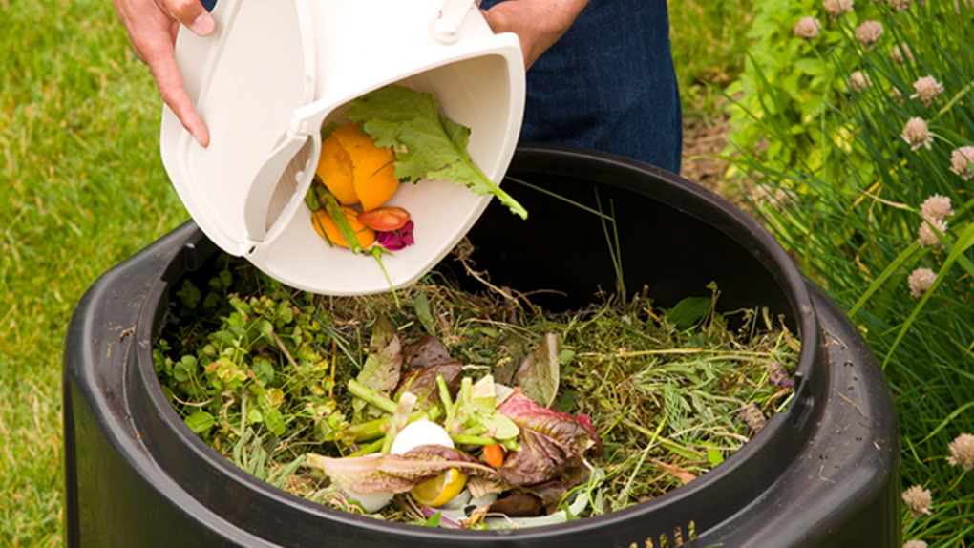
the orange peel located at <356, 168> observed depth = 1.073m
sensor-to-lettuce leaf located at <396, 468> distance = 1.000m
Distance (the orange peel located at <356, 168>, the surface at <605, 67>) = 0.460m
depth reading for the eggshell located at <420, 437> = 1.038m
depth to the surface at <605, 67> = 1.448m
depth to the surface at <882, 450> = 0.966m
